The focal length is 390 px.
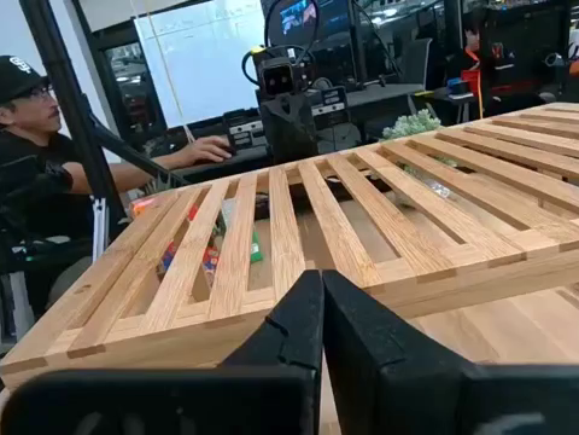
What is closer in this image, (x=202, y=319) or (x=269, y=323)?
(x=269, y=323)

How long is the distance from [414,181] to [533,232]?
0.304 ft

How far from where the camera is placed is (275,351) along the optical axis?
2.44 inches

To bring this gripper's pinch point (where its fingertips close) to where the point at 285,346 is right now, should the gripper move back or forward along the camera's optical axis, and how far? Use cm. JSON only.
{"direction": "back", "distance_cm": 4.5}

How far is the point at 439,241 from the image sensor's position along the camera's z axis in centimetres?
17.5

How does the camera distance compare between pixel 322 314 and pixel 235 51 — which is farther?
pixel 235 51

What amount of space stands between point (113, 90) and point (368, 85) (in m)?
2.376

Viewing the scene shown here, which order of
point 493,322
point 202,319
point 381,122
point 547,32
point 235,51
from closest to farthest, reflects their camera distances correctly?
point 202,319, point 493,322, point 381,122, point 547,32, point 235,51

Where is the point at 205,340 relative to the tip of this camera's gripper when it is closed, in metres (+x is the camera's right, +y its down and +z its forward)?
(-0.043, 0.029, 0.043)

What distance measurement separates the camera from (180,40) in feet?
9.315

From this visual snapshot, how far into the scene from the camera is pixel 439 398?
0.133 ft

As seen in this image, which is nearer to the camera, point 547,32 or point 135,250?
point 135,250

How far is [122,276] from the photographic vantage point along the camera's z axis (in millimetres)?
211

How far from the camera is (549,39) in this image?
213.5 cm

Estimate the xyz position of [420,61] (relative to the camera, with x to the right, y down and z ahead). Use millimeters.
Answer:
(975, -1163, 2906)

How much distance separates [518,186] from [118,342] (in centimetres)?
21.1

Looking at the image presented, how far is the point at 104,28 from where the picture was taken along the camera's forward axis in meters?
2.948

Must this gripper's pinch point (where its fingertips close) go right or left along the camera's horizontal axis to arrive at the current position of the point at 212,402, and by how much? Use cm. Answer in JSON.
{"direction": "left", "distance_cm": 1.7}

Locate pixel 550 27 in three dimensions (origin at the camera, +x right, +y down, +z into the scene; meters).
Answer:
(1.417, -1.031, 2.108)

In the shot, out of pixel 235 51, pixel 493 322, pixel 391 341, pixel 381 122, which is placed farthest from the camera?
pixel 235 51

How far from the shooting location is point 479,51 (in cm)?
221.2

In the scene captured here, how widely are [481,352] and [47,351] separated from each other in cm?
31.7

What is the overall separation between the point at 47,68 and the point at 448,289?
0.744m

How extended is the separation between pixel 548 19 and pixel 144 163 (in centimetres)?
235.5

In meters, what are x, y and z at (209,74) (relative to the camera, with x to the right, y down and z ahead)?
(-0.590, -1.053, 2.880)

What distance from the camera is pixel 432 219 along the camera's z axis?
0.197 meters

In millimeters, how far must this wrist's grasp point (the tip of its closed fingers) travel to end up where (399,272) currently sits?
60
